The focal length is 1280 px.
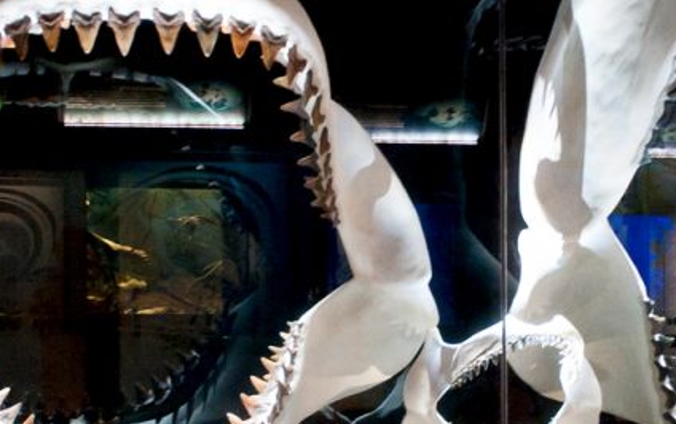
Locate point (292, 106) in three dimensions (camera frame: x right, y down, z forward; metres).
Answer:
(-0.10, -0.23, 2.84)

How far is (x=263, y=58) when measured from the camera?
2.81 m

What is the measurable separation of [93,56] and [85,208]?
367mm

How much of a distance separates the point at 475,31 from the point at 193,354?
40.9 inches

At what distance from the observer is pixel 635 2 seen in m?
2.94

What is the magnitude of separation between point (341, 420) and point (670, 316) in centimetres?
85

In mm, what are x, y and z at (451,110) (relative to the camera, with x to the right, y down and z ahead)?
(280, -249, 3123)

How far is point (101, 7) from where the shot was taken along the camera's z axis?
9.12 feet

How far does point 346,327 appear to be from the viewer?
9.70 feet

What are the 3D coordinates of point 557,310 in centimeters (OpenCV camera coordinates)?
(51, 23, 293)

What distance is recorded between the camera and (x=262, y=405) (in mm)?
2868

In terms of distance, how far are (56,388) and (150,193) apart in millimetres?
509

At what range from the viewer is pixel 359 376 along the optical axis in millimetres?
2980

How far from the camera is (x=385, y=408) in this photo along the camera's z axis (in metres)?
3.06

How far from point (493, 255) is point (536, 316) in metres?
0.19

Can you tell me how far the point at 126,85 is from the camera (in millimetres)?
3159

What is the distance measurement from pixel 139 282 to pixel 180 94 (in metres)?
0.46

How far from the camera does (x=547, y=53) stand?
3.00 meters
